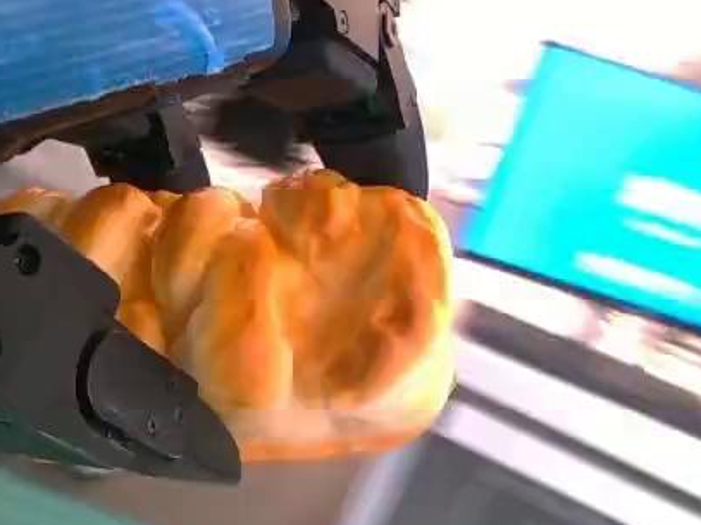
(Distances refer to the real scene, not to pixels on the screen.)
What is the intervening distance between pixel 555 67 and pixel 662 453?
533 mm

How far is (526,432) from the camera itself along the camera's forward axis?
3.097 feet

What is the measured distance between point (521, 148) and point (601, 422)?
1.276 ft

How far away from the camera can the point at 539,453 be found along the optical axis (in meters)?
0.945

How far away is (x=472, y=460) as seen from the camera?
3.577 feet

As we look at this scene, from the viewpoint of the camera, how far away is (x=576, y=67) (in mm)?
956

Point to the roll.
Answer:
(285, 303)

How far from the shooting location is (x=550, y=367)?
3.166 feet

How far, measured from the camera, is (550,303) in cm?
114.2

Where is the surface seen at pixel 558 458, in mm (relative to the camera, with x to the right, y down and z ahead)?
(279, 264, 941)

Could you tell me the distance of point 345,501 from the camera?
114.4 centimetres

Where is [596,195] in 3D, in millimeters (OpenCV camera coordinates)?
(348, -96, 989)

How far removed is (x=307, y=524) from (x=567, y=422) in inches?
19.20

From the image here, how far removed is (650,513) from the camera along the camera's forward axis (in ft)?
3.056

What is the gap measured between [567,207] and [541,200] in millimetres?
37
